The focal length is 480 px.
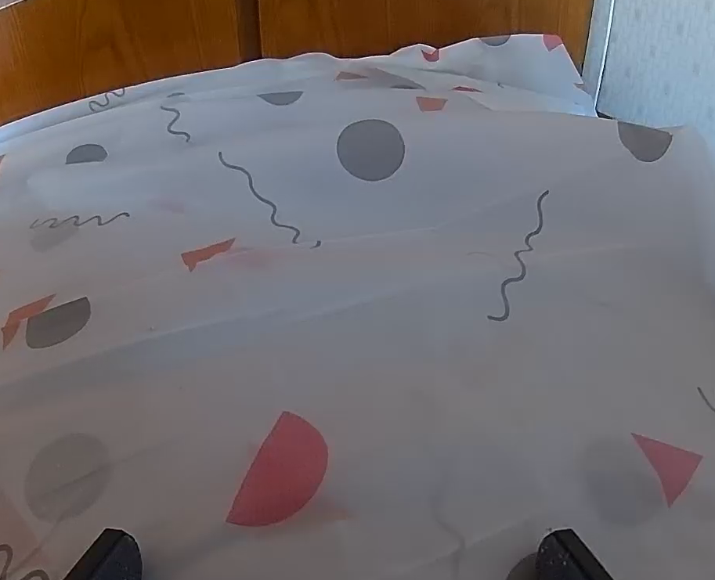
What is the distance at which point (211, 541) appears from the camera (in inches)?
3.95

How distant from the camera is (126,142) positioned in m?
0.276

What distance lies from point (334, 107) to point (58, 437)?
0.250 meters

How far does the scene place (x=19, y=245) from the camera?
0.715 ft

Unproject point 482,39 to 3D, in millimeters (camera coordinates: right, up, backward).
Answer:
(103, 215, -358)

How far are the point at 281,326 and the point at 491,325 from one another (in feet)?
0.238

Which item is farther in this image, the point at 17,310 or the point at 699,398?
the point at 17,310

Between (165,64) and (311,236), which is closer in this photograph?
(311,236)

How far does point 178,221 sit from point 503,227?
0.502ft

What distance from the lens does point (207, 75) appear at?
0.382 meters

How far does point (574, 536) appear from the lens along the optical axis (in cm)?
9.0

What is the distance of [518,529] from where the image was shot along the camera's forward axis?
0.105 m

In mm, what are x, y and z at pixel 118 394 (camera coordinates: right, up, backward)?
(-76, -31, -137)

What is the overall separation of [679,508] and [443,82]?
34.4cm

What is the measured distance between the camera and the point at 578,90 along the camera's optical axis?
0.368 metres

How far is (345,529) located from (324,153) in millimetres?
168

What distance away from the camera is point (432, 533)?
0.342 ft

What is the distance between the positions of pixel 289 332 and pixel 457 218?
0.324 feet

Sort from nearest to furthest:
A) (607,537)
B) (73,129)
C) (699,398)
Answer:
(607,537) → (699,398) → (73,129)

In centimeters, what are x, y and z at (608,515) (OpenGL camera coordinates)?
(7.0, -5.7, -10.7)

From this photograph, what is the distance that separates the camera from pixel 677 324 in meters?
0.171

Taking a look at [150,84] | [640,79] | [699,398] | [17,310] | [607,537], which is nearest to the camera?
[607,537]

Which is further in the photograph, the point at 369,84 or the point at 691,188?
the point at 369,84
